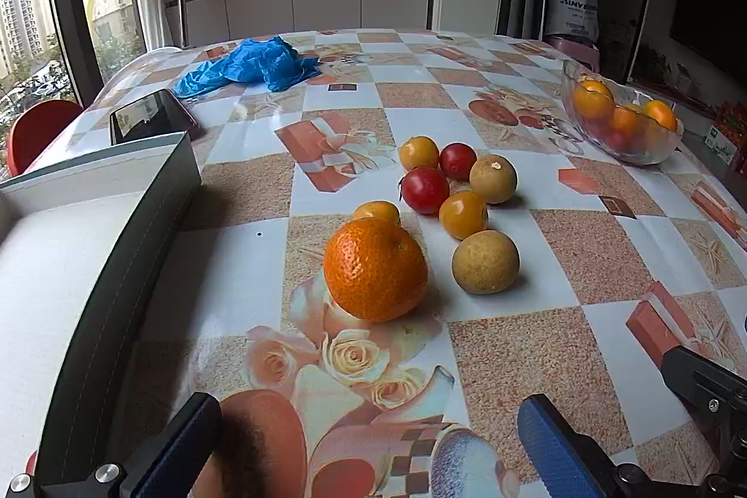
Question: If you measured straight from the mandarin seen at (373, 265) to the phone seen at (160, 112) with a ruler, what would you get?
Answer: 29.1 centimeters.

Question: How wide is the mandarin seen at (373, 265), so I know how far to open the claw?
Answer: 3.4 centimeters.

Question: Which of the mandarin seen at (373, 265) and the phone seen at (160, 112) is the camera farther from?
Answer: The phone.

